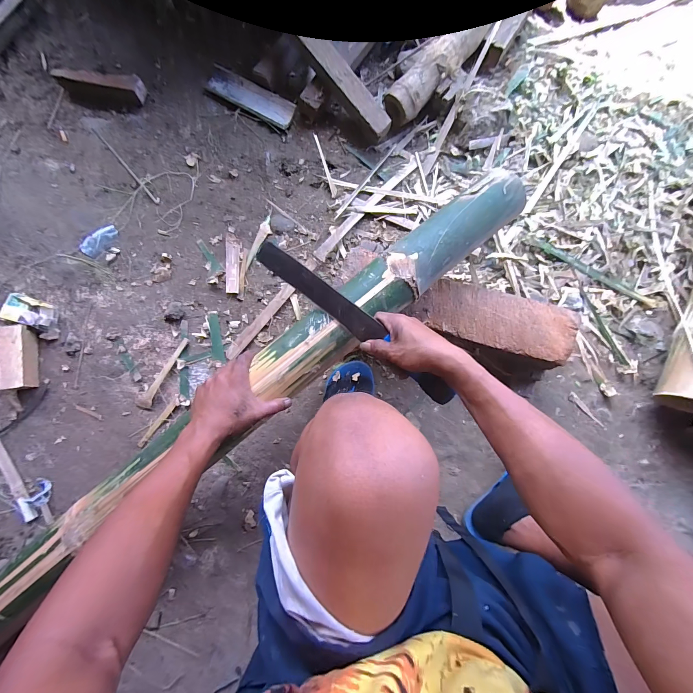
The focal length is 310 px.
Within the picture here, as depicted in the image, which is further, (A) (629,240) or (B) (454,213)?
(A) (629,240)

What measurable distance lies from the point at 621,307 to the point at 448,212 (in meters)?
0.537

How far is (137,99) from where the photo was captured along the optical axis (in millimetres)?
776

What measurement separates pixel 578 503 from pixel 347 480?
0.224 m

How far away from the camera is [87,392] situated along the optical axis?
65.9 cm

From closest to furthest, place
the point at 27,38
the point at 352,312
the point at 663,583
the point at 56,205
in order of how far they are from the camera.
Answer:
the point at 663,583
the point at 352,312
the point at 56,205
the point at 27,38

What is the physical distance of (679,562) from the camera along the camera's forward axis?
0.734ft

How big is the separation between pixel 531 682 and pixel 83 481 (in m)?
0.797

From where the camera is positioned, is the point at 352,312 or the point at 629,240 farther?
the point at 629,240

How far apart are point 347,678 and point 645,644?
203mm

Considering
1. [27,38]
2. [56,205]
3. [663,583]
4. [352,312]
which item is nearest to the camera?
[663,583]

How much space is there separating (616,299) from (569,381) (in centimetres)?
24.0

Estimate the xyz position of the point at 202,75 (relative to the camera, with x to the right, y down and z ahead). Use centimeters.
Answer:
(-37.3, -70.2, 79.6)

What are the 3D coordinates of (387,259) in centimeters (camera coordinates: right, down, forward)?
(6.5, -13.7, 48.6)

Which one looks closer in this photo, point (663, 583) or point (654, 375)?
point (663, 583)

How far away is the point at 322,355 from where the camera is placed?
1.575ft

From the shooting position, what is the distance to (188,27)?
821 millimetres

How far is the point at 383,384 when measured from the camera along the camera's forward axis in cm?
66.1

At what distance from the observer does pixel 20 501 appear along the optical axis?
606 millimetres

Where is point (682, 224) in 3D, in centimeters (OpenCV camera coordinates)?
(81.5, -29.6, 74.6)

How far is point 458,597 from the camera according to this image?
1.104 ft

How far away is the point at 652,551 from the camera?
0.759ft

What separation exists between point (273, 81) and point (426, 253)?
66.4 centimetres
